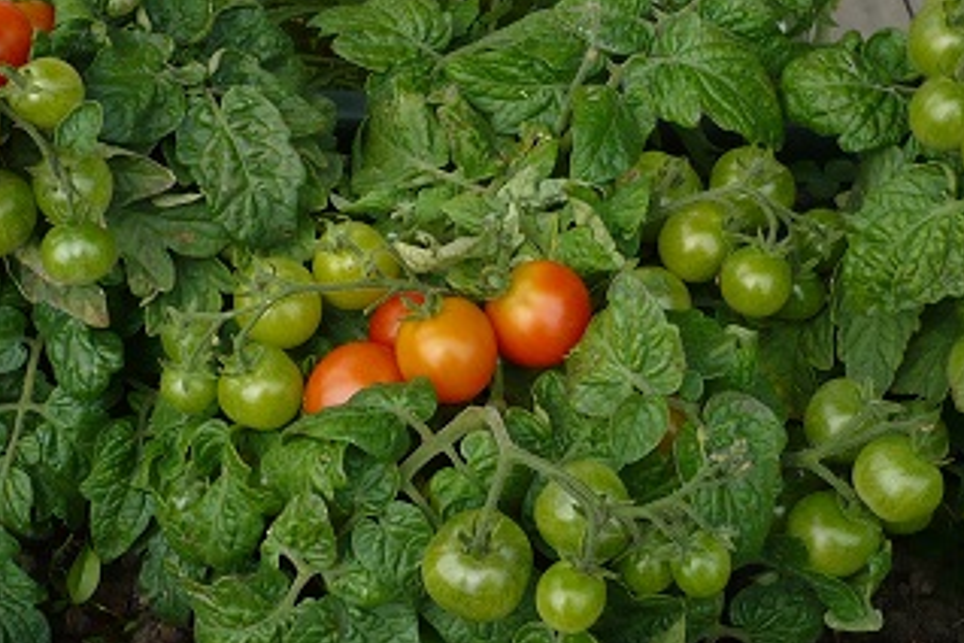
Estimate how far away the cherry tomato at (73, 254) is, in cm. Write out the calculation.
Edge pixels: (38, 254), (118, 254)
Physical span ≈ 3.5 cm
Span in the image = 118 - 38 = 80 px
Focal length ≈ 1790 px
Distance from the camera = focal length × physical span / span in the image = 1790 × 3.5 / 80 = 78.3 cm
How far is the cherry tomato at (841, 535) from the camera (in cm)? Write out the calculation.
Edge pixels: (792, 505), (868, 563)
Physical span ≈ 4.1 cm
Span in the image = √((868 - 792)² + (563 - 505)²) = 96 px
Distance from the camera = focal length × physical span / span in the image = 1790 × 4.1 / 96 = 76.4 cm
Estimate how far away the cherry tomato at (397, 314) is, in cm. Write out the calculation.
Edge pixels: (412, 292), (374, 342)
Physical span ≈ 2.9 cm
Span in the image = √((412 - 374)² + (342 - 292)²) = 63 px
Distance from the camera = focal length × physical span / span in the image = 1790 × 2.9 / 63 = 82.4 cm
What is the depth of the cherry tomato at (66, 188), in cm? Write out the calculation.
Edge pixels: (32, 186), (113, 186)
Physical span ≈ 3.6 cm
Span in the image = 113 - 32 = 81 px
Distance from the camera = focal length × physical span / span in the image = 1790 × 3.6 / 81 = 79.6 cm
